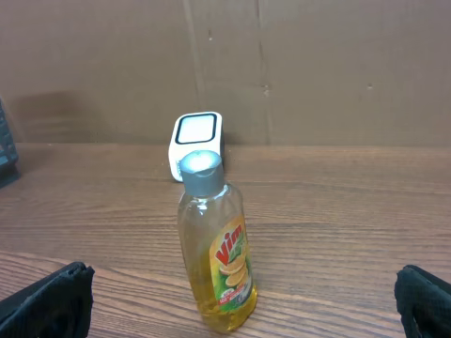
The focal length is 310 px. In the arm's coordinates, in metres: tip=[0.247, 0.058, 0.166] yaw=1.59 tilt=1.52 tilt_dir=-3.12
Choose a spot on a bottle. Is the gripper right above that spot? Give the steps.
Bottle: at (212, 235)
Going straight down, the gripper lands: below the image
Gap right in the image ≈ -0.036 m
Gap up in the image ≈ 0.108 m
Image right, in the arm's axes = (cos(yaw), sin(yaw)) = (cos(1.59), sin(1.59)) = (-0.019, 1.000)
Image up, in the arm's axes = (-sin(yaw), cos(yaw)) = (-1.000, -0.019)
Move = gap right × image right + gap up × image up = -0.036 × (-0.019, 1.000) + 0.108 × (-1.000, -0.019) = (-0.107, -0.038) m
New position = tip + move = (0.247, 0.058) + (-0.107, -0.038) = (0.140, 0.020) m
Distance to move = √((-0.107)² + (-0.038)²) = 0.114 m
Lined up (within 0.02 m)? 0.114 ≥ 0.02, so no
